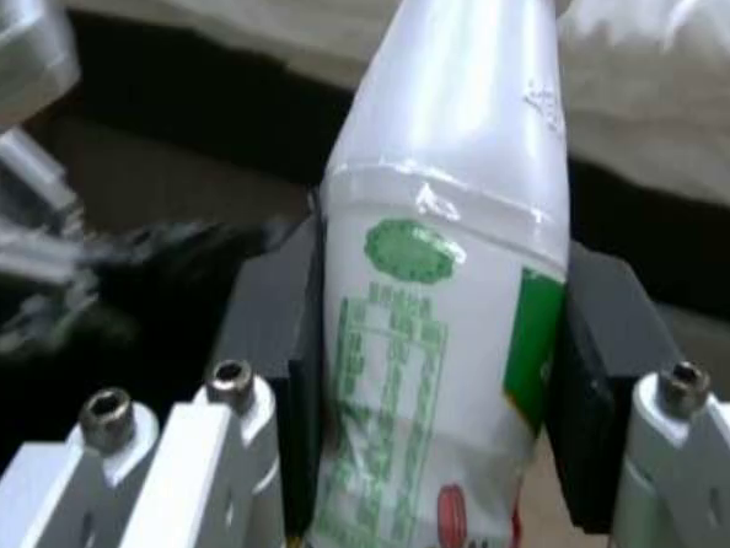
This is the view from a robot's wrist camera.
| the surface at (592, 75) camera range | 72 centimeters. |
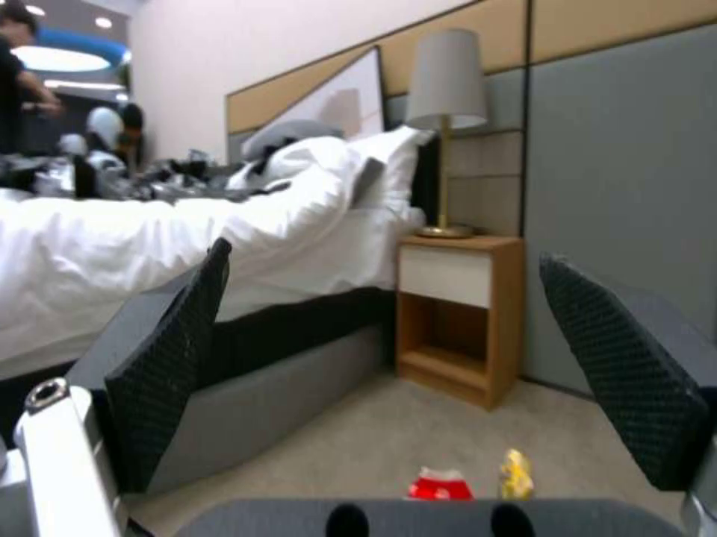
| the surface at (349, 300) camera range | 127 centimeters. |
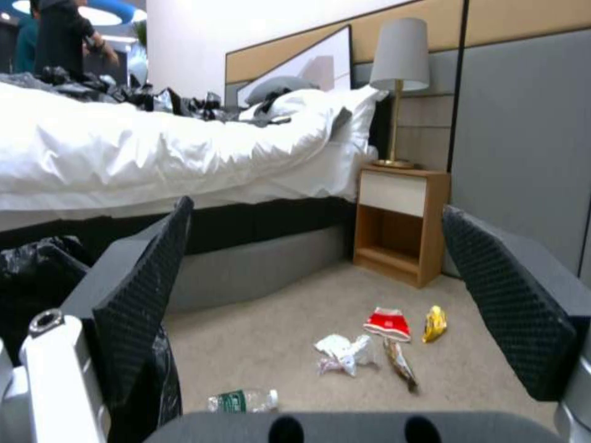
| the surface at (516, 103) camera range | 135 centimeters. |
